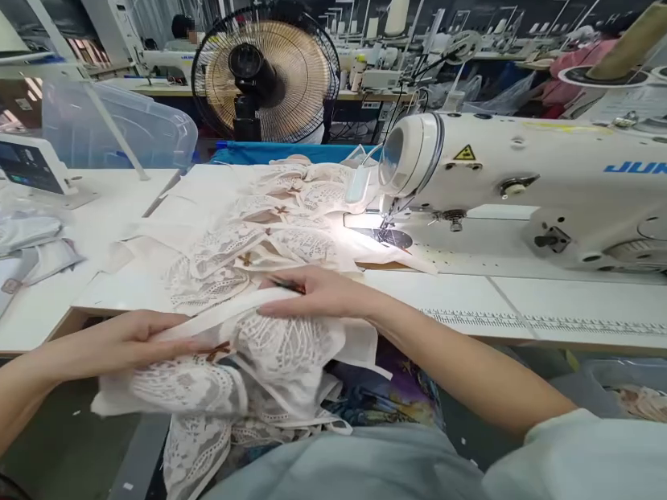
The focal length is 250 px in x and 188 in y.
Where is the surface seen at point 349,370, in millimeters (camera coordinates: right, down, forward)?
(27, 319, 518)

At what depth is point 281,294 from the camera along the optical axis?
0.25m

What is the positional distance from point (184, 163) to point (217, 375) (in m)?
0.81

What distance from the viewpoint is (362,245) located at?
17.48 inches

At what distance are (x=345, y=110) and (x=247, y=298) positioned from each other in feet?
6.43

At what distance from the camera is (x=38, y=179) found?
40.8 centimetres

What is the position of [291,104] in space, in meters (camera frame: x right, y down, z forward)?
(-0.148, -0.654, 0.852)

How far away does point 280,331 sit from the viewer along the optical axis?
0.24m

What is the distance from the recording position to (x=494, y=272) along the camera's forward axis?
45.0 cm

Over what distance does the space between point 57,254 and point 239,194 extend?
0.35 meters

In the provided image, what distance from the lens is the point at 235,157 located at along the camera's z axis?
0.79 m

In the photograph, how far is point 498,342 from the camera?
1.229 ft

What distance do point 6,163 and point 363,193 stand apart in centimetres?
72.1

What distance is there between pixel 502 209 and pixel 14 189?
3.363 feet

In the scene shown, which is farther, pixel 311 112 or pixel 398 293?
pixel 311 112

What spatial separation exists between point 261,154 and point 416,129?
0.68 meters

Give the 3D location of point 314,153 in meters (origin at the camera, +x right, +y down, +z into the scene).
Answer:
(-0.071, -0.424, 0.839)

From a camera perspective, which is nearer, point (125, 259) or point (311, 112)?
point (125, 259)

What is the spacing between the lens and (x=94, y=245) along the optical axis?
371mm

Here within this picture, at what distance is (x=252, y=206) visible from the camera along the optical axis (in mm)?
446
